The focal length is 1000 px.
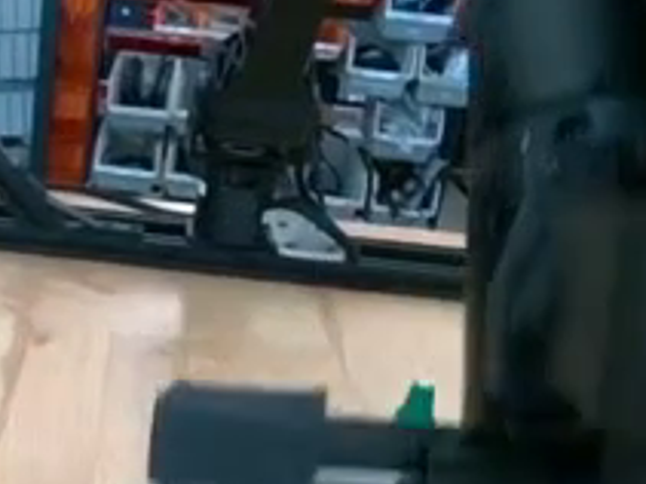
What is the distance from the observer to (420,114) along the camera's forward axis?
2282mm

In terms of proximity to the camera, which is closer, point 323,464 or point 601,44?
point 323,464

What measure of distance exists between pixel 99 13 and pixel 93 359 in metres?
1.91

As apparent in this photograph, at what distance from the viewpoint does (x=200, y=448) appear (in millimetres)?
189

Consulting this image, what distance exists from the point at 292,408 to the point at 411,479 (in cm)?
2.6

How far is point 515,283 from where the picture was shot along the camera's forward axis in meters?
0.20

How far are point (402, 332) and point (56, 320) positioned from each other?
0.23 m

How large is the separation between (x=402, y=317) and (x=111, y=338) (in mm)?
211

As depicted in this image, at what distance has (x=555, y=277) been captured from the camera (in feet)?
0.64

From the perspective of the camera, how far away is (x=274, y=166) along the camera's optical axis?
730 millimetres

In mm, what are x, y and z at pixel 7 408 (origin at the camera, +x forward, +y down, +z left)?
(482, 83, 157)

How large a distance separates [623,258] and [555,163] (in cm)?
4.2

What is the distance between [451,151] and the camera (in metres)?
2.32

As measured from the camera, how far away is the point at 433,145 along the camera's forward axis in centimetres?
231.2

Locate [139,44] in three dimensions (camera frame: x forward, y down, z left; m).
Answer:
(2.290, -0.446, 0.417)

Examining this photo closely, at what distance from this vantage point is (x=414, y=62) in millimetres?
2268

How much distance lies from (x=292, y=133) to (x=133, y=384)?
24.4cm

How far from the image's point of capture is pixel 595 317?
178mm

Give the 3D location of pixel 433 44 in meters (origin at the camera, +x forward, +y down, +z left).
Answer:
(2.258, -0.405, -0.211)
